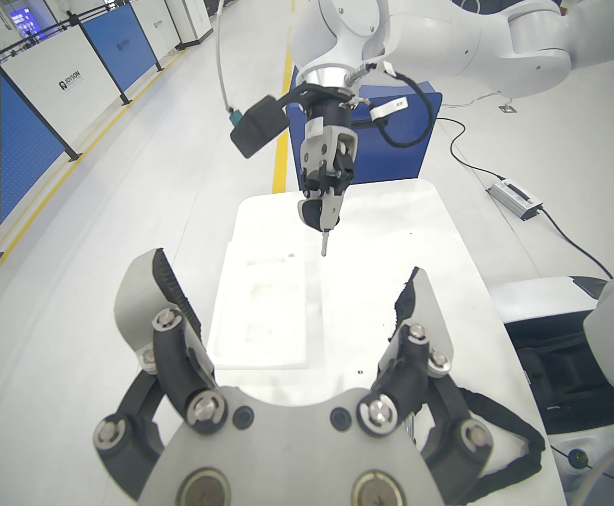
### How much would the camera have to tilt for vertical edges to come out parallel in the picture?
53 degrees

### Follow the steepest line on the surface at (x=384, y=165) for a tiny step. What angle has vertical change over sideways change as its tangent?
89 degrees

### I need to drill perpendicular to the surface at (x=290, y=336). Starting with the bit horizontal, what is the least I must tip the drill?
83 degrees

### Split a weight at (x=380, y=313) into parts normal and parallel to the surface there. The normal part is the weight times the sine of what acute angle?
90 degrees

